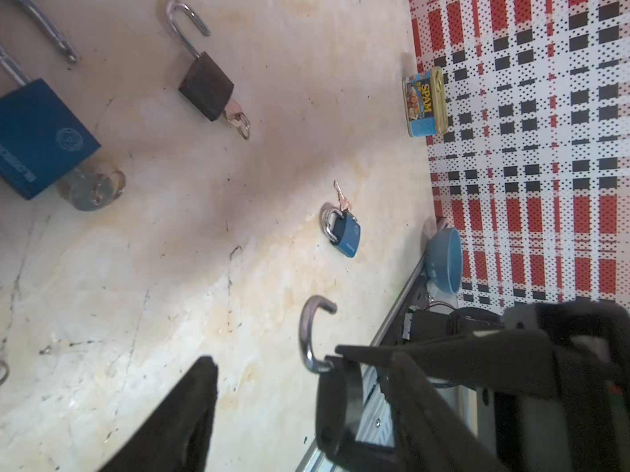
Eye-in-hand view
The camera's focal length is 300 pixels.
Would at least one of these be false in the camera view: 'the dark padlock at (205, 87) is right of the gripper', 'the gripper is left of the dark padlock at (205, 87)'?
yes
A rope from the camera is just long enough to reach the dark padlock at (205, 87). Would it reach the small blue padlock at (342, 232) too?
no
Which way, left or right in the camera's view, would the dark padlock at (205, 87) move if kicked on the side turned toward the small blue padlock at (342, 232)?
left
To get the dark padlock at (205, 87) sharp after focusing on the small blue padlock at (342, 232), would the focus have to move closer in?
yes
